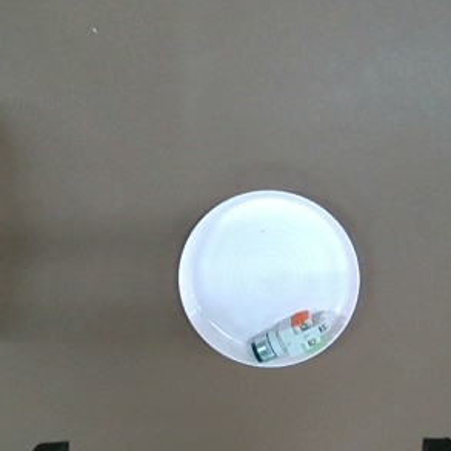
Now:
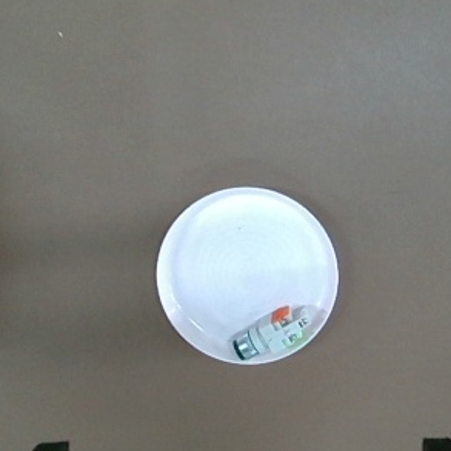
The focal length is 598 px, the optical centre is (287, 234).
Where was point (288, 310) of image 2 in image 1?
[308, 314]
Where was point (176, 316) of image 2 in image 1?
[196, 317]
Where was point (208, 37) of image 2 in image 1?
[241, 40]
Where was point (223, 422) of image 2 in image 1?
[237, 424]
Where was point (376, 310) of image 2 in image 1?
[395, 318]
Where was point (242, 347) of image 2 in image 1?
[260, 349]
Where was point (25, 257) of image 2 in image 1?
[47, 251]
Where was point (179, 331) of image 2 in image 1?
[198, 332]
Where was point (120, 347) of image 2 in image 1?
[138, 344]
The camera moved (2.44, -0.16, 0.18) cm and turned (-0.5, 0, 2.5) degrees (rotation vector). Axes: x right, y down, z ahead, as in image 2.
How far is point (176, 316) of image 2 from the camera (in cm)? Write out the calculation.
In image 1: (196, 317)
Lens distortion: small
Without the rotation = (196, 317) rotated by (0.5, 0, -2.5) degrees = (200, 316)
Parallax in x = 200 - 176 = 24 px
Pixels from centre = 200 - 287 = -87 px
Depth = (focal length * move right - pixels from centre * move ahead) / parallax = (598 * 2.44 - (-87) * 0.18) / 24 = (1459.12 - (-15.66)) / 24 = 1474.78 / 24 = 61.4 cm
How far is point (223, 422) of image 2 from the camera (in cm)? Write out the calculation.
In image 1: (237, 424)
Lens distortion: small
Without the rotation = (237, 424) rotated by (0.5, 0, -2.5) degrees = (245, 420)
Parallax in x = 245 - 223 = 22 px
Pixels from centre = 245 - 287 = -42 px
Depth = (focal length * move right - pixels from centre * move ahead) / parallax = (598 * 2.44 - (-42) * 0.18) / 22 = (1459.12 - (-7.56)) / 22 = 1466.68 / 22 = 66.7 cm
